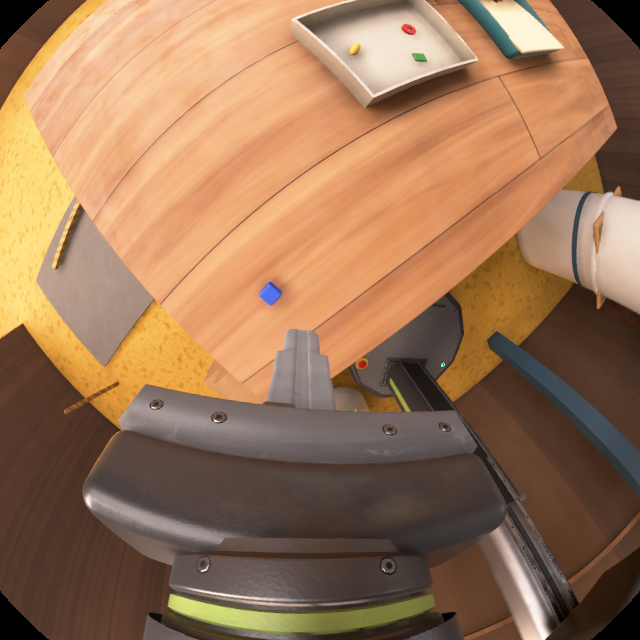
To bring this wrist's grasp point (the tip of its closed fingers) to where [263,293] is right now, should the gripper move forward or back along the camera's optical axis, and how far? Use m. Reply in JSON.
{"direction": "forward", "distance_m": 0.087}

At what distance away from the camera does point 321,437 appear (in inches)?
2.54

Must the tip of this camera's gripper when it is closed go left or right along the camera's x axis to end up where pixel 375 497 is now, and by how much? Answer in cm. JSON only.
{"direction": "right", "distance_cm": 2.5}

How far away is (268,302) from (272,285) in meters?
0.018

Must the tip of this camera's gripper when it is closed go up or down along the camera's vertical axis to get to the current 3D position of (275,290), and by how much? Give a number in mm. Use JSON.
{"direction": "up", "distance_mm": 45}

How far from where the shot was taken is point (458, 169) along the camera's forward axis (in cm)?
22.8

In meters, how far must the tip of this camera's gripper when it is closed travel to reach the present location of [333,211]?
0.147

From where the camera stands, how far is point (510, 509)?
332mm

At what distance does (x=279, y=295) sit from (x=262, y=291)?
0.018m

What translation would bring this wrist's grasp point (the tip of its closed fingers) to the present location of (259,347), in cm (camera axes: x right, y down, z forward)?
(-5.8, 1.7, 12.4)

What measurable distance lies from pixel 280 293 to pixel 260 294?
0.020m

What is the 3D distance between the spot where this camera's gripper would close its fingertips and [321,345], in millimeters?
135

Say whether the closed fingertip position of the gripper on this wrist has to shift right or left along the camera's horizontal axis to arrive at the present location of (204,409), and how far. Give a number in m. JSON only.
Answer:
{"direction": "left", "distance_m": 0.022}

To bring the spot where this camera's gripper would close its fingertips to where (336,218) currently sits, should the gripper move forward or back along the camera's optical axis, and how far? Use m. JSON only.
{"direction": "forward", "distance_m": 0.078}

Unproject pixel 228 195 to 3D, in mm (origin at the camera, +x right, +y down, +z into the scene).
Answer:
(-90, -122, 217)

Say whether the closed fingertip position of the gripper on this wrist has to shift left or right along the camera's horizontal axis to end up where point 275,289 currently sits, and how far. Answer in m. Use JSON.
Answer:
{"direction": "left", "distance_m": 0.032}

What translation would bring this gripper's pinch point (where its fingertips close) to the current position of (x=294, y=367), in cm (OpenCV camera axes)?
(0.0, 0.7, -4.6)

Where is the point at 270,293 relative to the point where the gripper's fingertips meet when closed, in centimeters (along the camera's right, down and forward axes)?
(-3.7, -4.2, 8.8)

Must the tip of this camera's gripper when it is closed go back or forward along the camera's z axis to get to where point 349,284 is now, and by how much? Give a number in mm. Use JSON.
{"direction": "forward", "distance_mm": 107}

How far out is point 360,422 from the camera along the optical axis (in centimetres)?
7.2
